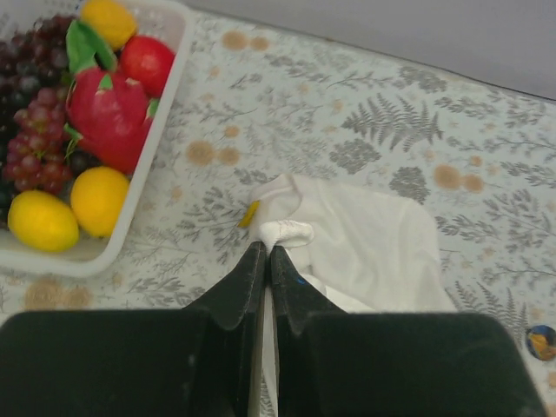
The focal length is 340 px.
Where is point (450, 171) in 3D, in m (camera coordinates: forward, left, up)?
(0.499, -0.264, 0.059)

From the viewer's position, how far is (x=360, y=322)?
0.110 feet

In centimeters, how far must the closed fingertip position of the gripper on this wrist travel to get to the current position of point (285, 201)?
28.1

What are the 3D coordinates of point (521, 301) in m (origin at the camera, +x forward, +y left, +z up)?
(0.451, -0.336, -0.120)

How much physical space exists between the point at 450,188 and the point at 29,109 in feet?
1.774

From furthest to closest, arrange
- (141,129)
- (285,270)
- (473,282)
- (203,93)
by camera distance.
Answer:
(203,93)
(473,282)
(141,129)
(285,270)

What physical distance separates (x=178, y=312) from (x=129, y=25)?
481 millimetres

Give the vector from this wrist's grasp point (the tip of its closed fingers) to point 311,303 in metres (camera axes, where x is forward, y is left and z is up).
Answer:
(-0.066, -0.011, -0.005)

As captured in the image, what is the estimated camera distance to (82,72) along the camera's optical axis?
0.383 metres

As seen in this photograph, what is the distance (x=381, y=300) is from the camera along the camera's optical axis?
17.01 inches

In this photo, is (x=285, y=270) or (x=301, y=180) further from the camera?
(x=301, y=180)

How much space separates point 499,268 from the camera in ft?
1.513

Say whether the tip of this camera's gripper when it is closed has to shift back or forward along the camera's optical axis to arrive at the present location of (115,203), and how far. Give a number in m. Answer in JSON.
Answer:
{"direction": "forward", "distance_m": 0.236}

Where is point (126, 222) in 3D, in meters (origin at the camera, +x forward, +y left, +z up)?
(0.336, 0.143, -0.011)

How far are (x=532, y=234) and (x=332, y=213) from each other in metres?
0.292

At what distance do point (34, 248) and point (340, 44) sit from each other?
51.7 centimetres

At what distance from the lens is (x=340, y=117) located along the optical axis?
0.511m

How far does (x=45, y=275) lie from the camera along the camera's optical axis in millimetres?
415

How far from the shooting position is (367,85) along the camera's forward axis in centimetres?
53.2

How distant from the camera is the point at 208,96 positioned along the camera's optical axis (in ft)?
1.654

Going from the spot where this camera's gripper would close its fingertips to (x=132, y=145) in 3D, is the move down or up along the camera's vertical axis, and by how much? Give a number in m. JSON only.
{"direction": "up", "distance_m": 0.094}

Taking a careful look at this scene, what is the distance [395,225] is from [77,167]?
0.410m

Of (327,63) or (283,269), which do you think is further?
(327,63)

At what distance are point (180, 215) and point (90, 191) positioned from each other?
0.367 ft

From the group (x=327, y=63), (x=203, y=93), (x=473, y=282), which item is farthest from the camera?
(x=327, y=63)

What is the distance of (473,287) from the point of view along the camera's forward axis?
0.451m

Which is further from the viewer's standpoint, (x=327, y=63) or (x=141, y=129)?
(x=327, y=63)
